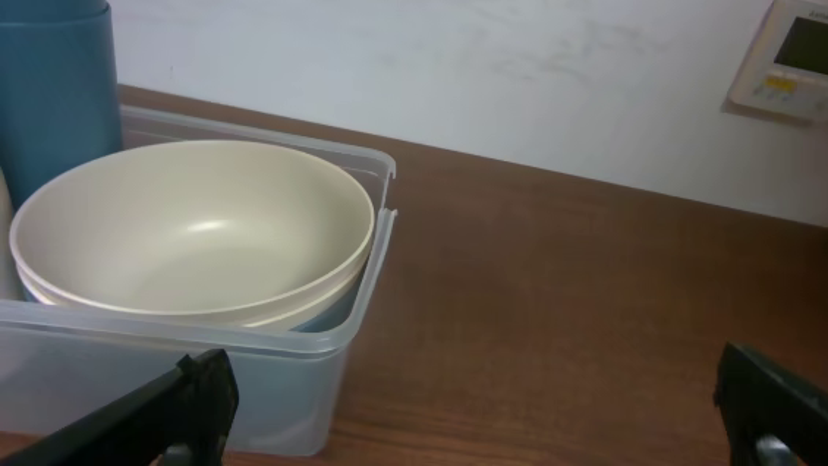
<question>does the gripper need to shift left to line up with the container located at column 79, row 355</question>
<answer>yes</answer>
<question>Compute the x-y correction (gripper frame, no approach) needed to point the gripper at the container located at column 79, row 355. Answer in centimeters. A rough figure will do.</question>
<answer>15cm left, 6cm down</answer>
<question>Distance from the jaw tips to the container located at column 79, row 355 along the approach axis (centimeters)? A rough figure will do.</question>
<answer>7cm</answer>
